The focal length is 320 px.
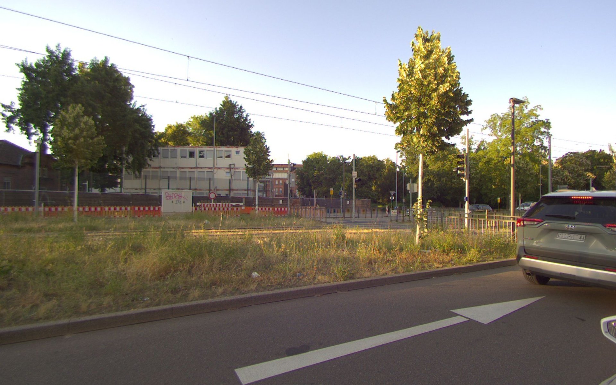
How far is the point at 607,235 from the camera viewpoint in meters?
4.28

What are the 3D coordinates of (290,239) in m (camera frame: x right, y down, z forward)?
(-0.51, 1.11, 8.18)

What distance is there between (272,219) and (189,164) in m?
28.0

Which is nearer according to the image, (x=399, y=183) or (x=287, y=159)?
(x=287, y=159)

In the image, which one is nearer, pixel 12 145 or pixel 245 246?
pixel 245 246

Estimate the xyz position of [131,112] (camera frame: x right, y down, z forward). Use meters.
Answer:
(-18.35, -8.15, 32.44)

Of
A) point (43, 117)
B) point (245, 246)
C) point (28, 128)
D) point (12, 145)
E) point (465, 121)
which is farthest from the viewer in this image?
point (12, 145)

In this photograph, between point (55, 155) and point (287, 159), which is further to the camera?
point (287, 159)

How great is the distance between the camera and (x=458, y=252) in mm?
7785

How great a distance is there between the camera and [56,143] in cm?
1586

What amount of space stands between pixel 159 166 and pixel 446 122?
136 feet

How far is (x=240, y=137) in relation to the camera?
5391 centimetres

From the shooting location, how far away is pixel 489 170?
207ft

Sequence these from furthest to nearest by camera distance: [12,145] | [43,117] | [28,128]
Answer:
[12,145] > [28,128] > [43,117]

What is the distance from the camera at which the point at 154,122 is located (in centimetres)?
3637

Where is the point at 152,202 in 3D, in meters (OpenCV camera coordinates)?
(-16.09, 0.78, 32.12)

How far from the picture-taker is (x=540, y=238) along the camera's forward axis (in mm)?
4892

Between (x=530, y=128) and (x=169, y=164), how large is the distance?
204 ft

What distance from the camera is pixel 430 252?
757 centimetres

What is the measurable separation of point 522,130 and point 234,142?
5360 centimetres

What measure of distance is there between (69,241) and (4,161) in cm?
5567

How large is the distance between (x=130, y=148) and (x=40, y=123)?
982cm

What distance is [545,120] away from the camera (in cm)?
6500
